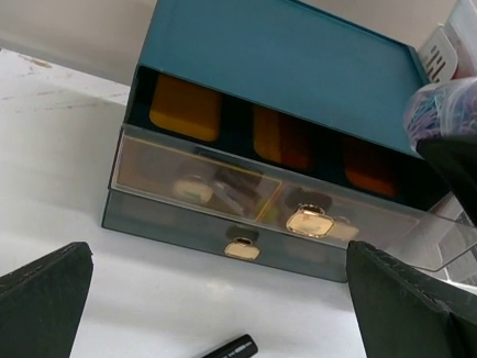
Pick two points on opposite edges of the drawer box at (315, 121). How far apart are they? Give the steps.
True size ≈ 31.1 cm
Edge pixels: (281, 267), (340, 19)
Size in the image = √((340 - 281)² + (267 - 19)²) = 255 px
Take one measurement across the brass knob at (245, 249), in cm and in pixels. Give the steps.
True size ≈ 3.8 cm
Edge pixels: (228, 245), (260, 253)
Size in the image = √((260 - 228)² + (253 - 245)²) = 33 px
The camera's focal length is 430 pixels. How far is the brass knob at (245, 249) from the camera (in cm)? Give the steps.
Depth = focal length · true size / size in the image = 430 · 3.8 / 33 = 49.5 cm
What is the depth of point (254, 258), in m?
0.532
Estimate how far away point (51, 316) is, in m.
0.119
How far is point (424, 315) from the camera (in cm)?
8.9
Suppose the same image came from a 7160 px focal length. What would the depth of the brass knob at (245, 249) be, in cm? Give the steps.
Depth = focal length · true size / size in the image = 7160 · 3.8 / 33 = 824.5 cm
